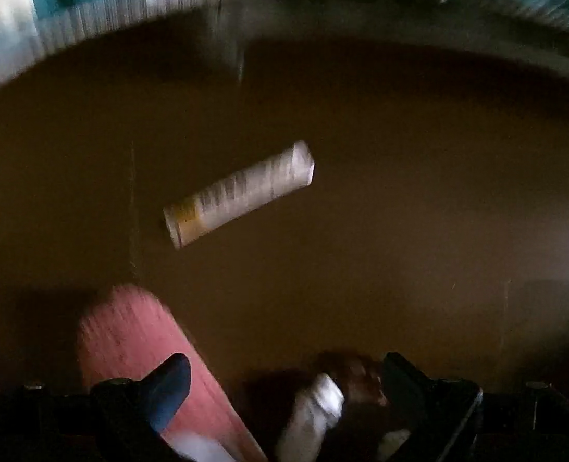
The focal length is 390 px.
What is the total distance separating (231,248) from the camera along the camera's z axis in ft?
1.203

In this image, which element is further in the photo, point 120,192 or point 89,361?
point 120,192

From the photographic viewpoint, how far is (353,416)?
374 millimetres

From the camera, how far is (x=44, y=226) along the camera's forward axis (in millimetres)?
368

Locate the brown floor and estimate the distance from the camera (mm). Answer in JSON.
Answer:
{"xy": [420, 232], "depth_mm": 364}

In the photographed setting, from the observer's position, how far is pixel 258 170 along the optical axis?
36.1 centimetres

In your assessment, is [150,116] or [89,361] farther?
[150,116]

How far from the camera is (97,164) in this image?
1.191 feet

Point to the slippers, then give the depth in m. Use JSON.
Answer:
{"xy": [124, 336], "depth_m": 0.316}

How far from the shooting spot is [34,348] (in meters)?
0.376

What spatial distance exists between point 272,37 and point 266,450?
427 mm

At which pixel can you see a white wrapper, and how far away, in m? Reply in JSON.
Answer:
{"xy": [238, 194], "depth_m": 0.362}

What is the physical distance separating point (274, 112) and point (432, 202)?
173 millimetres

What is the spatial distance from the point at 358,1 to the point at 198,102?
182 millimetres

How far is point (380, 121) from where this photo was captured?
1.172 feet

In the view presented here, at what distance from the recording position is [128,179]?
363 mm

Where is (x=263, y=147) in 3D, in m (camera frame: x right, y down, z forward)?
(-0.020, -0.078, 0.360)

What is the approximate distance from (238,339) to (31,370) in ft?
0.872

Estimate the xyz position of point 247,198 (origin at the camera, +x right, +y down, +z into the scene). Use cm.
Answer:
(-3.4, -3.0, 36.1)
